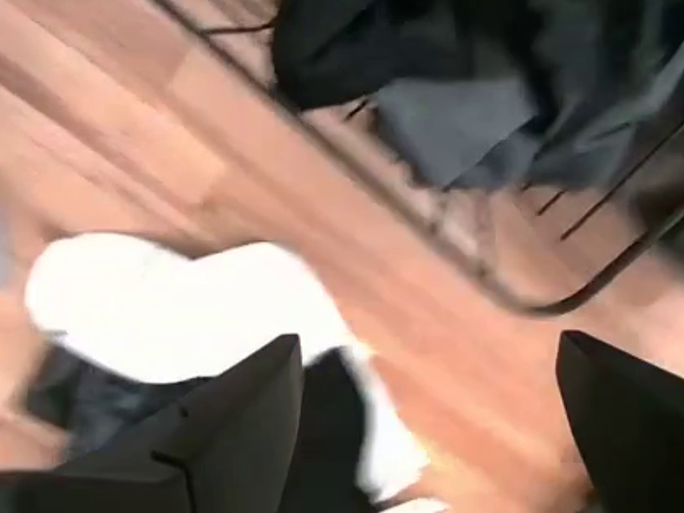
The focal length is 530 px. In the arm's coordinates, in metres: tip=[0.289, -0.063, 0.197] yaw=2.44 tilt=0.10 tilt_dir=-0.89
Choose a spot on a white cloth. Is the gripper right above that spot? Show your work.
White cloth: at (163, 317)
Spot straight below the gripper: (443, 174)
Error right in the picture ≈ -0.163 m
Error up in the picture ≈ -0.083 m
Picture right, in the arm's axes = (cos(yaw), sin(yaw)) = (cos(2.44), sin(2.44)) = (-0.764, 0.645)
Picture up, in the arm's axes = (-sin(yaw), cos(yaw)) = (-0.645, -0.764)
Move = error right × picture right + error up × picture up = -0.163 × (-0.764, 0.645) + (-0.083) × (-0.645, -0.764) = (0.178, -0.042) m
Target = tip + move = (0.289, -0.063) + (0.178, -0.042) = (0.467, -0.105) m
Length of the move = √(0.178² + (-0.042)²) = 0.183 m
Lined up (within 0.02 m)? 0.183 ≥ 0.02, so no
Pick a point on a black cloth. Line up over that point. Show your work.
Black cloth: at (325, 458)
Spot straight below the gripper: (443, 174)
Error right in the picture ≈ -0.070 m
Error up in the picture ≈ -0.184 m
Picture right, in the arm's axes = (cos(yaw), sin(yaw)) = (cos(2.44), sin(2.44)) = (-0.764, 0.645)
Picture up, in the arm's axes = (-sin(yaw), cos(yaw)) = (-0.645, -0.764)
Move = error right × picture right + error up × picture up = -0.070 × (-0.764, 0.645) + (-0.184) × (-0.645, -0.764) = (0.172, 0.095) m
Target = tip + move = (0.289, -0.063) + (0.172, 0.095) = (0.461, 0.032) m
Length of the move = √(0.172² + 0.095²) = 0.196 m
Already lined up (within 0.02 m)? 0.196 ≥ 0.02, so no
